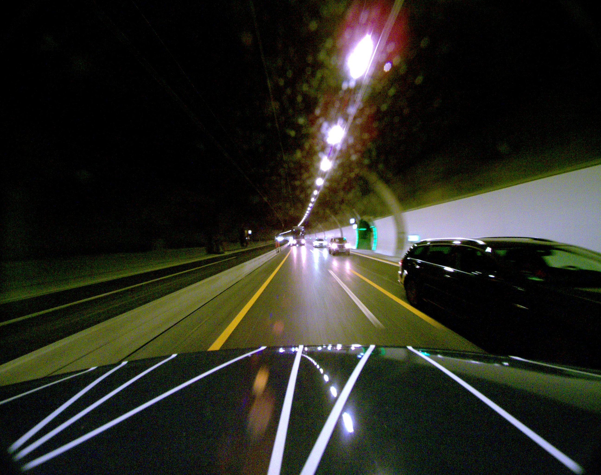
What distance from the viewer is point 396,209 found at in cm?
1418

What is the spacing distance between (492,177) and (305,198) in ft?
89.5

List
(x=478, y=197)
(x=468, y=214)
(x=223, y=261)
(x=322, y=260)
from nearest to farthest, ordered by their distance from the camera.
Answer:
1. (x=478, y=197)
2. (x=468, y=214)
3. (x=322, y=260)
4. (x=223, y=261)

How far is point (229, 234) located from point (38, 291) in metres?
22.1

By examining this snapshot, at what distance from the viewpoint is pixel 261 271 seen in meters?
11.0

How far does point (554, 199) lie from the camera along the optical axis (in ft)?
18.5

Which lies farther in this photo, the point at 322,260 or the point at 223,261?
the point at 223,261

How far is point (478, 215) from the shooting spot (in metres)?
8.13

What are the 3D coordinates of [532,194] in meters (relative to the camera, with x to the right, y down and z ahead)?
(6.68, -1.32, 6.11)

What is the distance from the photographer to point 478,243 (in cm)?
826

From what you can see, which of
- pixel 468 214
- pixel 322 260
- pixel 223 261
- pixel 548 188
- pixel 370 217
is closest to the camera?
pixel 548 188

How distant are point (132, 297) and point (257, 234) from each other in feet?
142

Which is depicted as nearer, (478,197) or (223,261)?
(478,197)

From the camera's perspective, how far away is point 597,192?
15.8 ft

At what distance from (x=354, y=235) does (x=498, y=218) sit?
65.5 ft

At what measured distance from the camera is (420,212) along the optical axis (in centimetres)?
1182

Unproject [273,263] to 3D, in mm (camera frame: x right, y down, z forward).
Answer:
(-1891, 1576, 14040)

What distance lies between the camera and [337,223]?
1371 inches

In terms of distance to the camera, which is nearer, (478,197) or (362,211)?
(478,197)

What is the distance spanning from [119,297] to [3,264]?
4.31 metres

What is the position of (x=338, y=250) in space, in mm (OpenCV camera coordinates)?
(3384, 999, 19470)

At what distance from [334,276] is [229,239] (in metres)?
23.1

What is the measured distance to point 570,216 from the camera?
5.39 m
